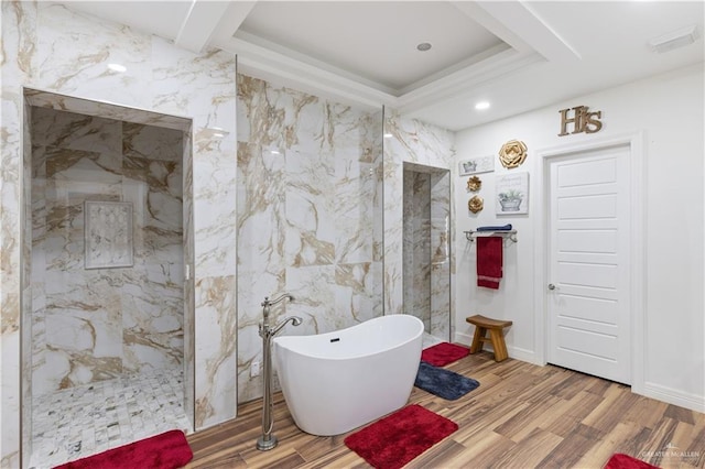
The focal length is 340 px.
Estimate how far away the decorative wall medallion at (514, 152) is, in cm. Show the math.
Edges: (513, 139), (512, 168)
Real size ≈ 31.5 cm
Apparent size = √((513 - 512)² + (168 - 139)²) = 29 px
Depth = focal length · real size / apparent size = 340 · 31.5 / 29 = 369.3 cm
